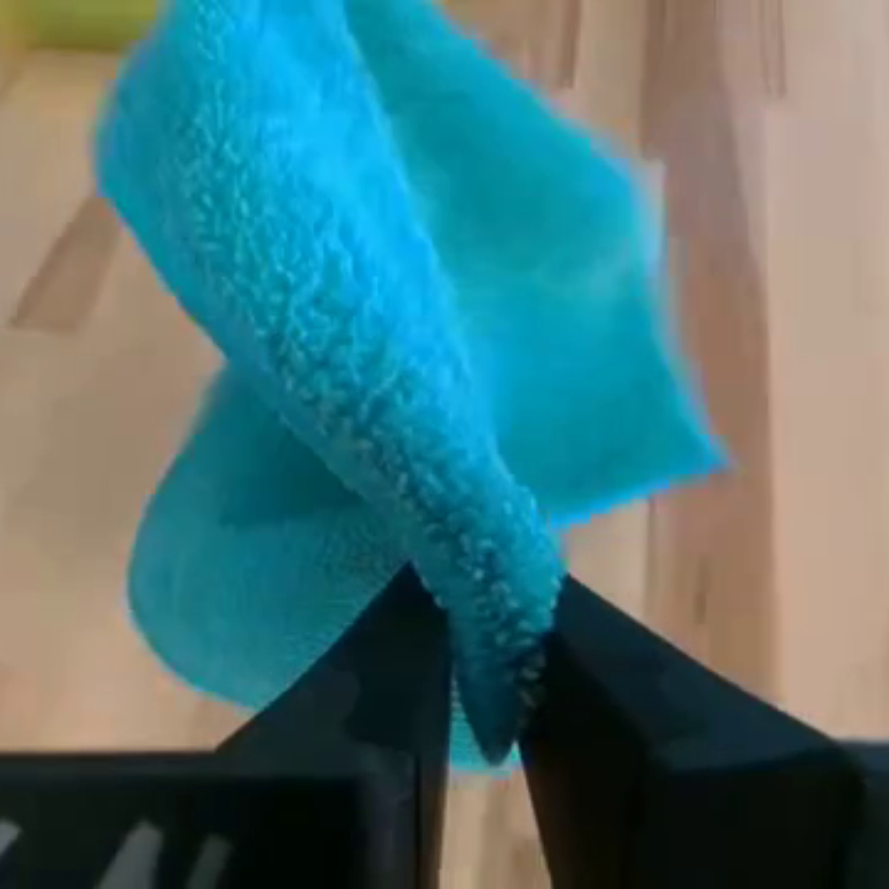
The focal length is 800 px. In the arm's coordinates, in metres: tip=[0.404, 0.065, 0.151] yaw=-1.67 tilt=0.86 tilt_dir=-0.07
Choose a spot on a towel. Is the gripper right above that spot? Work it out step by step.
Towel: pixel (472, 574)
Going straight down, the gripper lands at: (477, 583)
Error right in the image ≈ -0.001 m
Error up in the image ≈ -0.007 m
Image right, in the arm's axes = (cos(yaw), sin(yaw)) = (cos(-1.67), sin(-1.67)) = (-0.099, -0.995)
Image up, in the arm's axes = (-sin(yaw), cos(yaw)) = (0.995, -0.099)
Move = error right × image right + error up × image up = -0.001 × (-0.099, -0.995) + (-0.007) × (0.995, -0.099) = (-0.007, 0.002) m
Target = tip + move = (0.404, 0.065) + (-0.007, 0.002) = (0.397, 0.067) m
Distance to move = √((-0.007)² + 0.002²) = 0.007 m
Lined up (within 0.02 m)? 0.007 < 0.02, so yes
